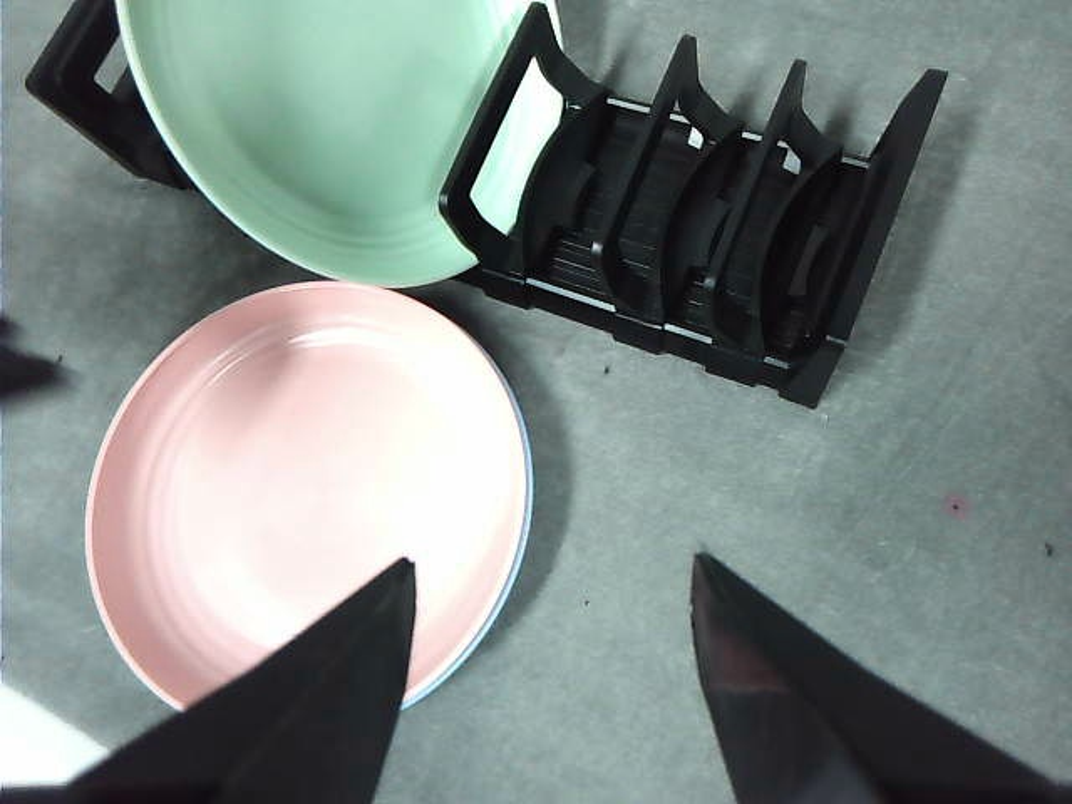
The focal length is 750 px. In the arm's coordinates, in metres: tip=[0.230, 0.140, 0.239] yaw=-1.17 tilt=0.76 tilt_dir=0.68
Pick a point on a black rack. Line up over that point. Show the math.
Black rack: at (697, 208)
Spot straight below the gripper: (670, 641)
Error right in the image ≈ 0.023 m
Error up in the image ≈ 0.193 m
Image right, in the arm's axes = (cos(yaw), sin(yaw)) = (cos(-1.17), sin(-1.17)) = (0.390, -0.921)
Image up, in the arm's axes = (-sin(yaw), cos(yaw)) = (0.921, 0.390)
Move = error right × image right + error up × image up = 0.023 × (0.390, -0.921) + 0.193 × (0.921, 0.390) = (0.187, 0.054) m
Target = tip + move = (0.230, 0.140) + (0.187, 0.054) = (0.417, 0.194) m
Distance to move = √(0.187² + 0.054²) = 0.195 m
Lined up before the move (within 0.02 m)? 0.195 ≥ 0.02, so no
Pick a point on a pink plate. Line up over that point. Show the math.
Pink plate: at (325, 434)
Spot straight below the gripper: (670, 641)
Error right in the image ≈ -0.162 m
Error up in the image ≈ 0.095 m
Image right, in the arm's axes = (cos(yaw), sin(yaw)) = (cos(-1.17), sin(-1.17)) = (0.390, -0.921)
Image up, in the arm's axes = (-sin(yaw), cos(yaw)) = (0.921, 0.390)
Move = error right × image right + error up × image up = -0.162 × (0.390, -0.921) + 0.095 × (0.921, 0.390) = (0.024, 0.186) m
Target = tip + move = (0.230, 0.140) + (0.024, 0.186) = (0.254, 0.326) m
Distance to move = √(0.024² + 0.186²) = 0.188 m
Lined up before the move (within 0.02 m)? 0.188 ≥ 0.02, so no
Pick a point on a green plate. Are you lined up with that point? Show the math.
Green plate: at (319, 116)
Spot straight below the gripper: (670, 641)
Error right in the image ≈ -0.136 m
Error up in the image ≈ 0.215 m
Image right, in the arm's axes = (cos(yaw), sin(yaw)) = (cos(-1.17), sin(-1.17)) = (0.390, -0.921)
Image up, in the arm's axes = (-sin(yaw), cos(yaw)) = (0.921, 0.390)
Move = error right × image right + error up × image up = -0.136 × (0.390, -0.921) + 0.215 × (0.921, 0.390) = (0.145, 0.209) m
Target = tip + move = (0.230, 0.140) + (0.145, 0.209) = (0.375, 0.349) m
Distance to move = √(0.145² + 0.209²) = 0.254 m
Lined up (within 0.02 m)? 0.254 ≥ 0.02, so no
